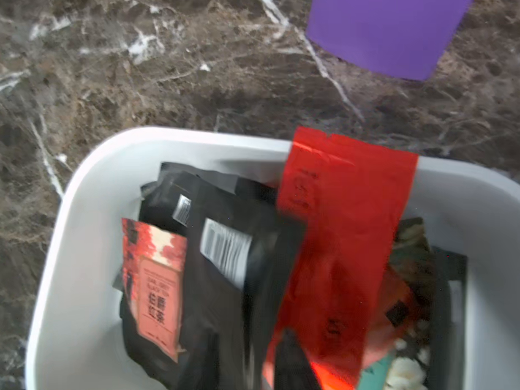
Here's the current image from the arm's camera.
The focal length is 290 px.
which one's farther from the fingertips, the white storage box at pixel 88,196 or the black sachet at pixel 236,267?
white storage box
If you use the white storage box at pixel 88,196 as a reference, is the red sachet at pixel 345,222 on the left or the right in the photo?
right
If the gripper moves 2 cm forward, will its fingertips undershoot the red sachet at pixel 345,222?
Yes.
